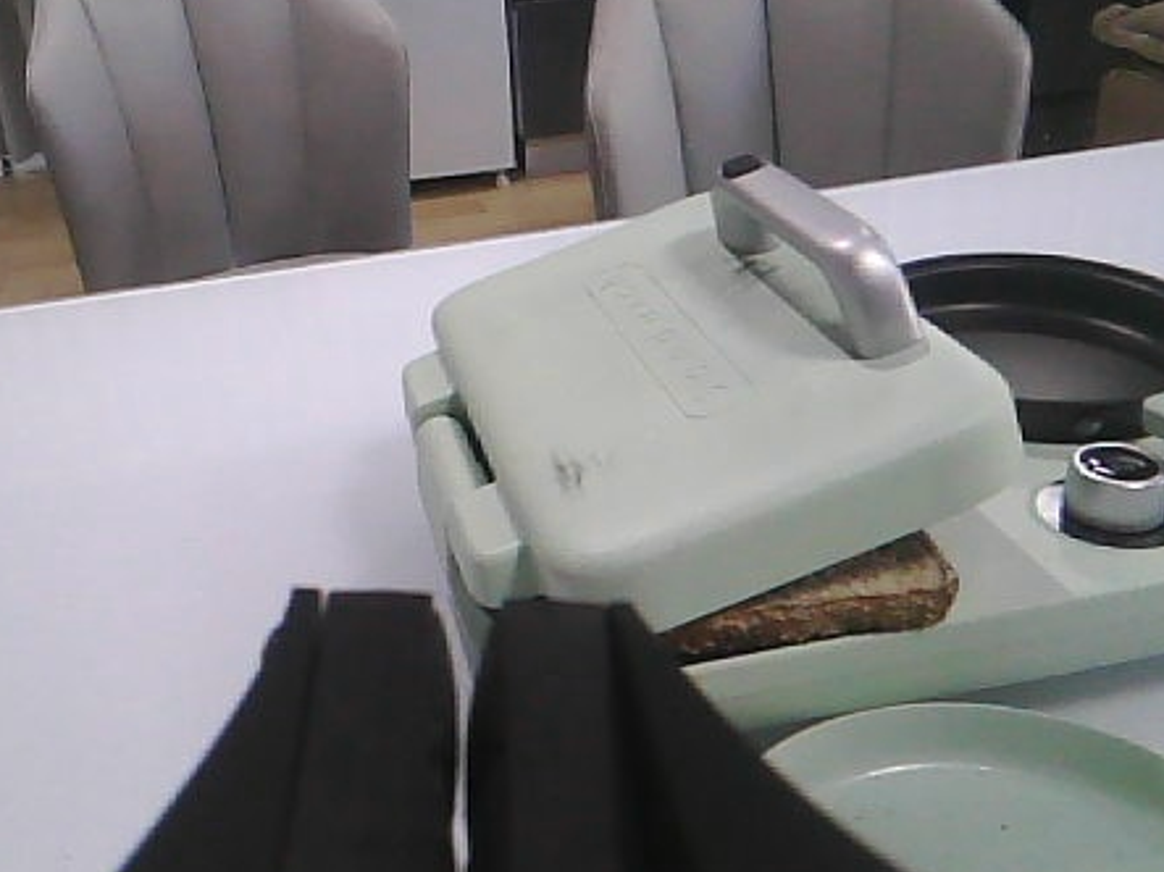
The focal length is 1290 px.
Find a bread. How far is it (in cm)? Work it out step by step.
Pixel: (899, 587)
Opposite edges: (717, 658), (952, 567)
Size in the image = sqrt((952 - 717)^2 + (658 - 567)^2) = 252 px
Real size ≈ 8.3 cm
Depth = focal length * real size / size in the image = 1290 * 8.3 / 252 = 42.5 cm
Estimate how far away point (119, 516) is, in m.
0.646
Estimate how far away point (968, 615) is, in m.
0.430
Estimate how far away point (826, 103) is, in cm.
145.2
